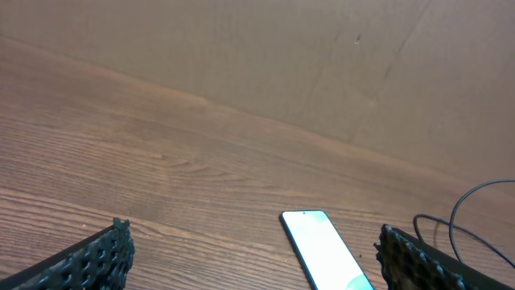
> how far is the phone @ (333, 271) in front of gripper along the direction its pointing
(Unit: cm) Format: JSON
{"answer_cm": 13.6}
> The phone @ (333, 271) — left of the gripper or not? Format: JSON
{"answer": false}
